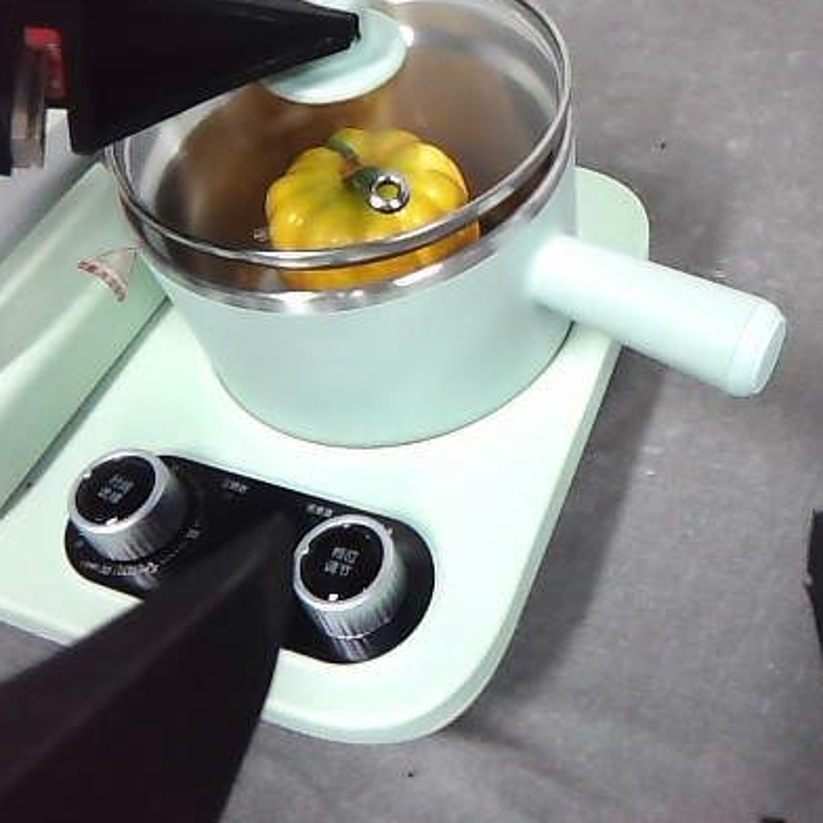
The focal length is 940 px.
Figure out whether the knob located at (127,502) lies left or right of the hand.
=> Pretty sure it's left.
Looking down the gripper's axis, how far ahead of the tips is the knob located at (127,502) (cm)? Round it.
=> Roughly 17 centimetres.
